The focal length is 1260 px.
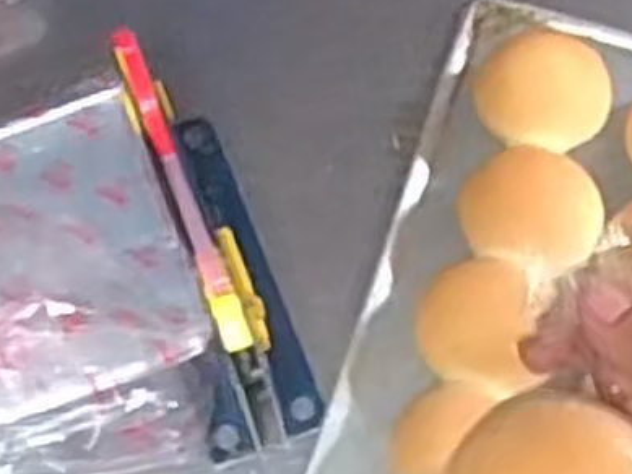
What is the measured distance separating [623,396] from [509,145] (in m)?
0.36

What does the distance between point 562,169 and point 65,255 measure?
298 mm

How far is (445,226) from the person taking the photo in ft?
2.45

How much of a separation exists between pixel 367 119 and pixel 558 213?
0.472ft

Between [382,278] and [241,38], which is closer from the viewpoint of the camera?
[382,278]

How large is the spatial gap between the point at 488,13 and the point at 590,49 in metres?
0.08

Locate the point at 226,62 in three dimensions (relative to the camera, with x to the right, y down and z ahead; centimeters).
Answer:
(-5.8, -11.3, 81.9)

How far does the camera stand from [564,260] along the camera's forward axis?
0.71 metres

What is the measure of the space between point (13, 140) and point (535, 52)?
32.9 cm

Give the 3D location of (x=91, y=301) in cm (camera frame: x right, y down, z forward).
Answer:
(-13.0, 3.7, 73.1)

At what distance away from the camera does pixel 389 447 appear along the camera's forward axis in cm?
70.3

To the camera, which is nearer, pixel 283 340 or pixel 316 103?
pixel 283 340

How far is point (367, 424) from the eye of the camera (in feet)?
2.33

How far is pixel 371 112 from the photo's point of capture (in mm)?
805

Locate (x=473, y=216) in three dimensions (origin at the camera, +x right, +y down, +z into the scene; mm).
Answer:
(92, -12, 743)

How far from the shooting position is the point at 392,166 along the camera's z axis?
0.78 m

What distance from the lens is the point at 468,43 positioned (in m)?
0.81

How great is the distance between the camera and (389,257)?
749mm

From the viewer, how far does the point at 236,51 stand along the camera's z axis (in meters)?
0.82

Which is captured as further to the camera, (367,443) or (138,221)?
(138,221)

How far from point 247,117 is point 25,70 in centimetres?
16.3
